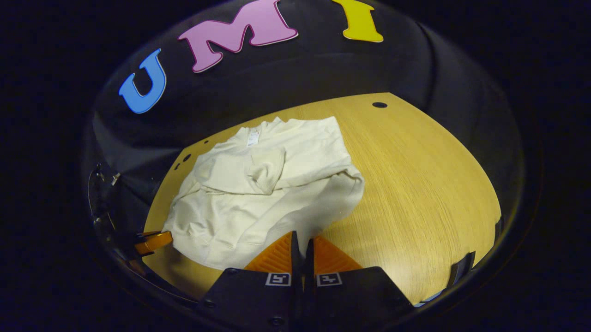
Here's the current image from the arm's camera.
1. please estimate depth for point column 269, row 204
A rough figure will do.
25 centimeters.
2. camera to point column 265, row 221 distance pls
A rough figure will do.
22 centimeters.
3. Determine the distance from point column 344, row 158 to point column 226, row 231. A rough figure will do.
27 centimeters.
